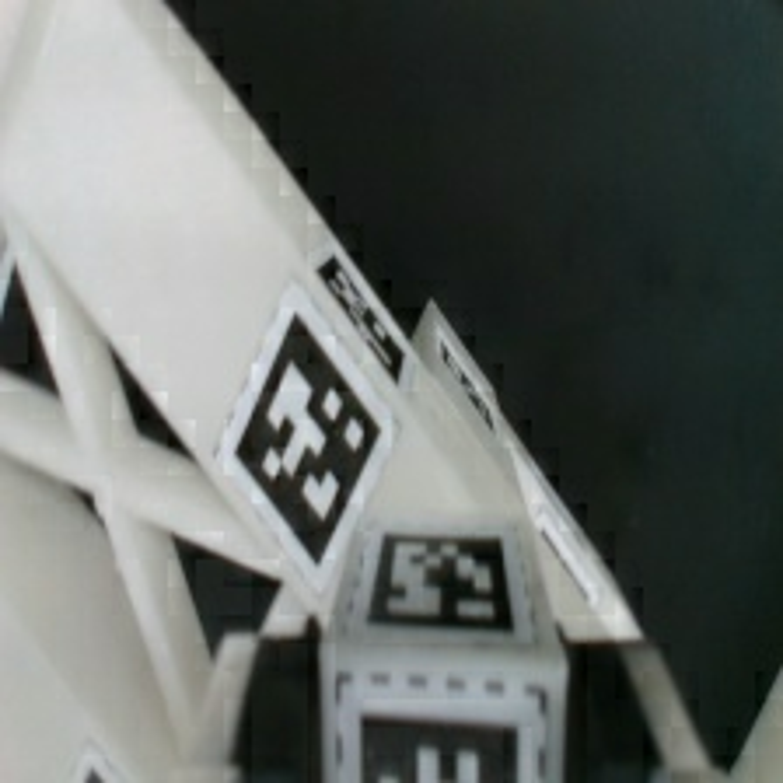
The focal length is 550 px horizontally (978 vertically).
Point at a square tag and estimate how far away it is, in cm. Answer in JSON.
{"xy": [309, 438], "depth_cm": 10.0}
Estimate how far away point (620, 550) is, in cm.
20.5
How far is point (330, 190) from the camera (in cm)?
19.2
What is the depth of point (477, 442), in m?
0.129
